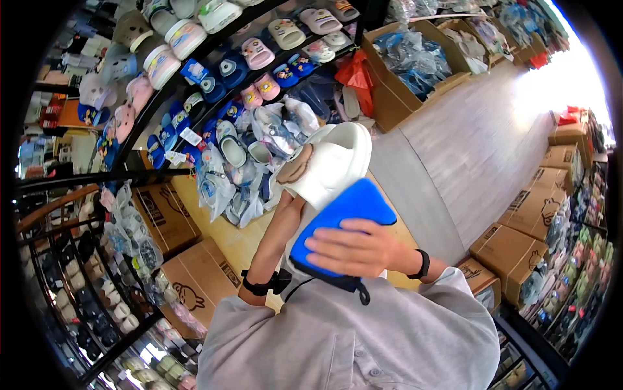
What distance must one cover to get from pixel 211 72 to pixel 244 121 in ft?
0.874

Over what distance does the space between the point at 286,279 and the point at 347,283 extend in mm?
188

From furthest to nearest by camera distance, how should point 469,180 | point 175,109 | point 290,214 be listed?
point 469,180
point 175,109
point 290,214

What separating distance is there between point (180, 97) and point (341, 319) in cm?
92.3

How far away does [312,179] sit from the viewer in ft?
0.859

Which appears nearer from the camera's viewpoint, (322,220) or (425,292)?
(322,220)

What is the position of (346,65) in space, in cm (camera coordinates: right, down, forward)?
(16.9, -77.4, 98.3)

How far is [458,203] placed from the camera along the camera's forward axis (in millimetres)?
1549

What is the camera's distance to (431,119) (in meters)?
1.426

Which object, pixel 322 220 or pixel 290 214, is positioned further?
pixel 290 214

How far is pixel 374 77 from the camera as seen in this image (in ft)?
3.007

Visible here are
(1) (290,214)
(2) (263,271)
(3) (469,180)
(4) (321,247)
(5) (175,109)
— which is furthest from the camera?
(3) (469,180)

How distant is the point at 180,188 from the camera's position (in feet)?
5.402

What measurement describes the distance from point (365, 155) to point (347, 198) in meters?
0.071

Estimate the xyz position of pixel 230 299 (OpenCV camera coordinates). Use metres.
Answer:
(-0.198, 0.233, 0.378)

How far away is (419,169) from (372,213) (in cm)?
154.4

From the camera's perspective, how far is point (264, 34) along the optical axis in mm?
711

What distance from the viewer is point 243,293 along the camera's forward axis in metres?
0.380

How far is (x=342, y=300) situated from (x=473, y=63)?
157.2 cm

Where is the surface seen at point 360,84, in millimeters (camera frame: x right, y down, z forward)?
(238, -622, 964)

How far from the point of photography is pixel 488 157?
1505 millimetres

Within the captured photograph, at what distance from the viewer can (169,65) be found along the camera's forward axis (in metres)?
0.274

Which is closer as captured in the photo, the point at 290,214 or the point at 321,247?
the point at 321,247
